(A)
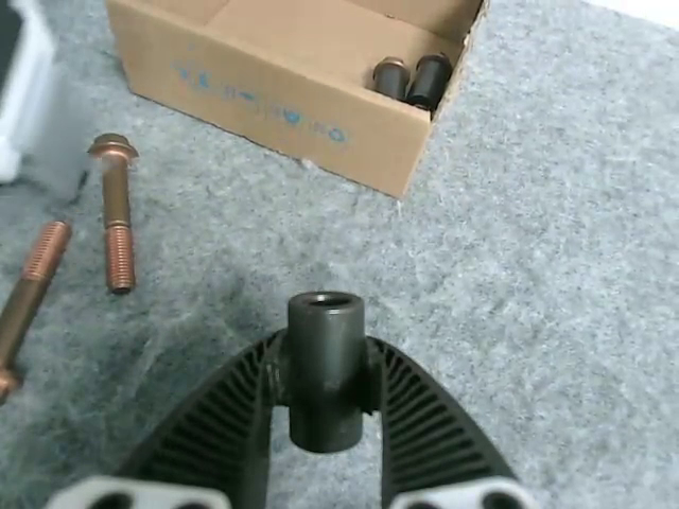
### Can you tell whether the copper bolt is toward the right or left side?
Left

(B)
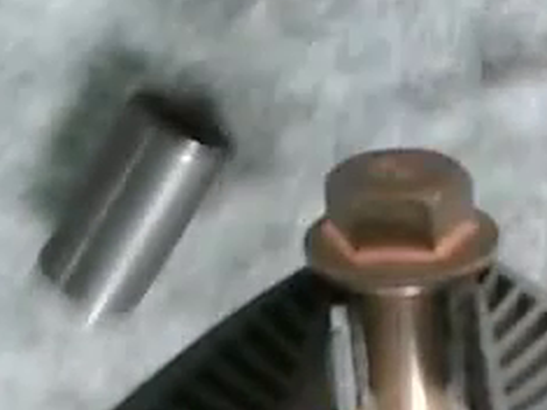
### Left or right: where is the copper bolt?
Right

